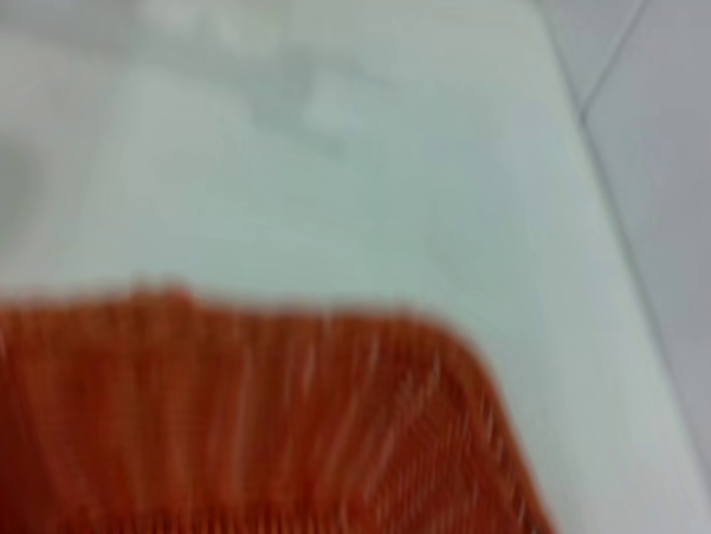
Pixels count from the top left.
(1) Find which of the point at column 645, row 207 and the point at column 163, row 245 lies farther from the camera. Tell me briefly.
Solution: The point at column 645, row 207 is the farther one.
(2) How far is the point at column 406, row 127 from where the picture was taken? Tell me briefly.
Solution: About 19.7 inches.
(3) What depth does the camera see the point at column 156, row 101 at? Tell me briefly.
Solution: I'd estimate 18.0 inches.
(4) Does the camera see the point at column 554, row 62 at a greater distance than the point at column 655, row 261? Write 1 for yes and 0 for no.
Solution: 1
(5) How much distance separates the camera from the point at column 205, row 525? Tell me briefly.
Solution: That's 11.9 inches.
